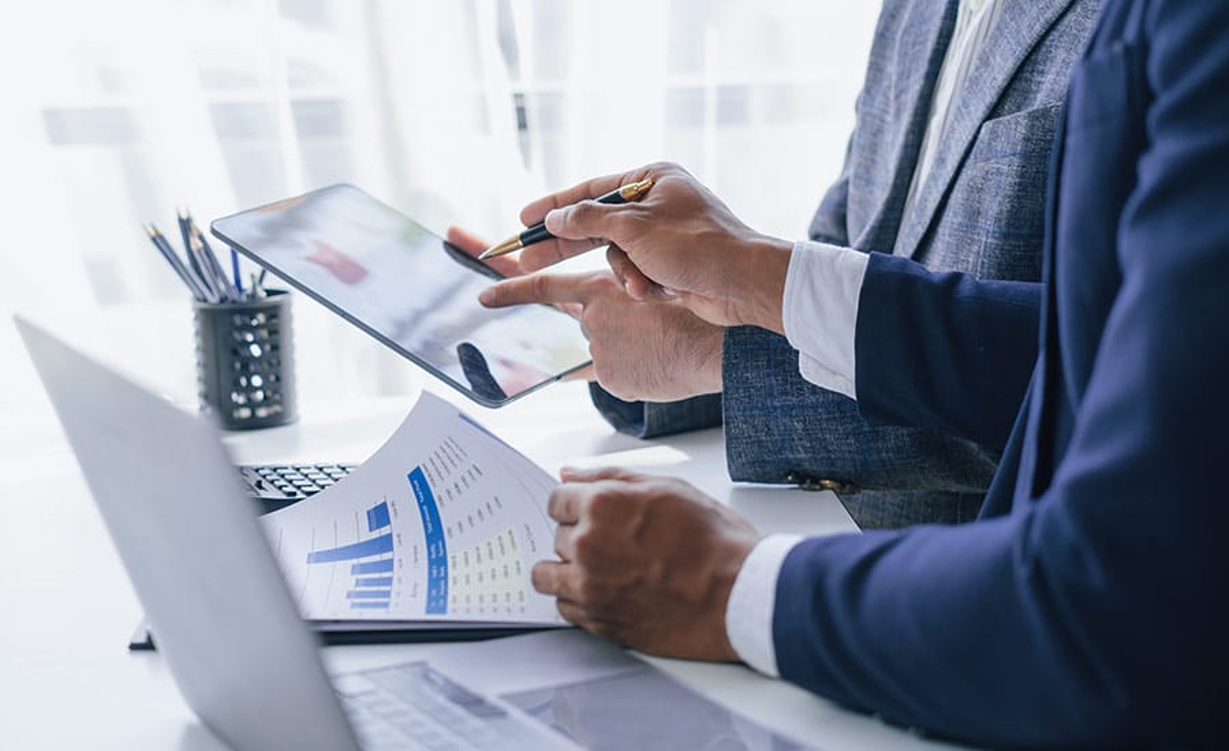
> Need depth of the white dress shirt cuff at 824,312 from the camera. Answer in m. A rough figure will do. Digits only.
1.3
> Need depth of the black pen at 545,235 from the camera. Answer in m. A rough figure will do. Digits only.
1.4
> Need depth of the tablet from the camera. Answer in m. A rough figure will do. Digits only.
1.4
